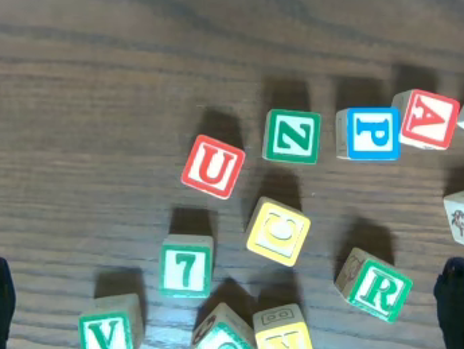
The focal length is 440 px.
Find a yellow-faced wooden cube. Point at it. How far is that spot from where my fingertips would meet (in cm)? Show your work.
Where the fingertips would meet: pixel (216, 283), depth: about 9.5 cm
Yellow-faced wooden cube: pixel (279, 224), depth: about 25.4 cm
Ahead = object depth - fingertip depth = 25.4 - 9.5 = 15.9 cm
Right of the fingertips: about 3.5 cm
Down from the fingertips: about 2.2 cm
Straight-line distance = sqrt(ahead^2 + right^2 + down^2) = sqrt(15.9^2 + 3.5^2 + 2.2^2) = 16.4 cm
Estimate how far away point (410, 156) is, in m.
0.284
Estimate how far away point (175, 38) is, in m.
0.290
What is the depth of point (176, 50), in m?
0.290
